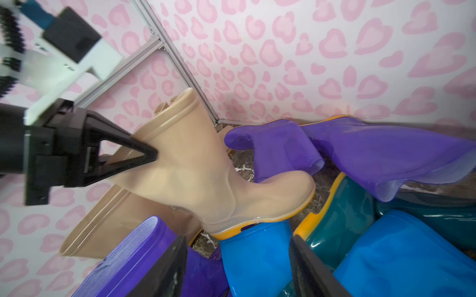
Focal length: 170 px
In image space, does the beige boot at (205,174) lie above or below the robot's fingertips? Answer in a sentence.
In the photo, the beige boot at (205,174) is above the robot's fingertips.
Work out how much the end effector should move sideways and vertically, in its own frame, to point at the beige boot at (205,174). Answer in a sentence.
It's 4.8 centimeters left and 5.7 centimeters down in the gripper's frame.
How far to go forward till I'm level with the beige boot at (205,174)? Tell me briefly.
14.7 centimeters more.
